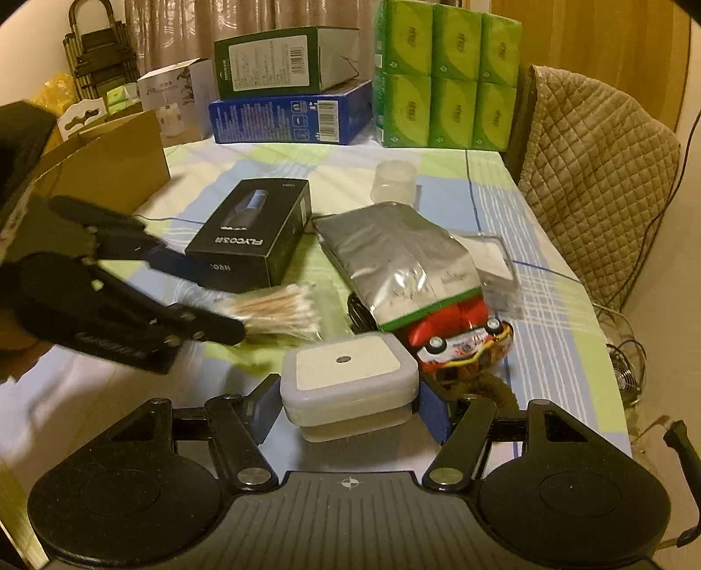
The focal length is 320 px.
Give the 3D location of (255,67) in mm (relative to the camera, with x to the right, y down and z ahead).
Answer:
(-162, -405, 439)

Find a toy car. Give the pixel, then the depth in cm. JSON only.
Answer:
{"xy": [465, 347], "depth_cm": 18.5}

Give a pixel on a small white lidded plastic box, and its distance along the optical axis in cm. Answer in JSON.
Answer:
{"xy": [348, 375], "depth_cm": 12.1}

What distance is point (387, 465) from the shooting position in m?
0.17

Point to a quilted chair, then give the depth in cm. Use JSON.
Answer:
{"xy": [596, 176], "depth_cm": 50.4}

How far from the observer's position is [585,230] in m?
0.58

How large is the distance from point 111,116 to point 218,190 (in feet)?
3.49

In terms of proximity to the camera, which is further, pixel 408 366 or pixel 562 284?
pixel 562 284

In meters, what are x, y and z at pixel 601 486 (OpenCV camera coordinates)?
(0.050, 0.036, 0.043)

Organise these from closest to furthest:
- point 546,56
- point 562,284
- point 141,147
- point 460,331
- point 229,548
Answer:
point 229,548 → point 460,331 → point 562,284 → point 141,147 → point 546,56

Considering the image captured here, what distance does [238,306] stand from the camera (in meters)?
0.24

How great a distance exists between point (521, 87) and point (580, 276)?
0.47 meters

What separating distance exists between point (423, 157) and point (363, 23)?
46.34 inches

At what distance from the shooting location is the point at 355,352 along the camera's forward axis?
0.14 meters

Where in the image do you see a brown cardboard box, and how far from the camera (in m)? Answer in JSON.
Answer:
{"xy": [105, 162], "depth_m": 0.306}

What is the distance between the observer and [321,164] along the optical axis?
456mm

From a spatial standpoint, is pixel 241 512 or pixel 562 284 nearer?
pixel 241 512

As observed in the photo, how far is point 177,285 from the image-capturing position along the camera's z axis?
278mm

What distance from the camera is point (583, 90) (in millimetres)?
409

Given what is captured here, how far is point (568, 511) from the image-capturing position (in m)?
0.04

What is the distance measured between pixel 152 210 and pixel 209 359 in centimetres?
29.9
